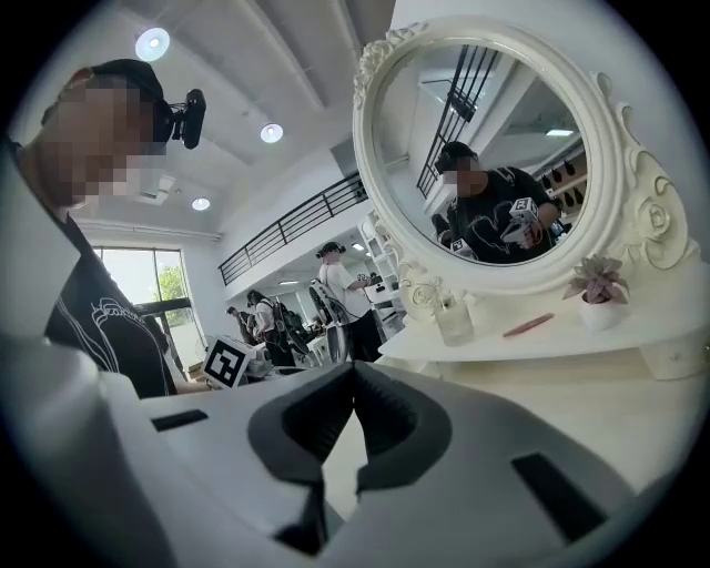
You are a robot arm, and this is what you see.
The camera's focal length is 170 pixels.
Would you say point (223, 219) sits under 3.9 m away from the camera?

nope

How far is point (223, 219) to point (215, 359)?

6.88 m

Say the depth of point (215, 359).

0.18 m

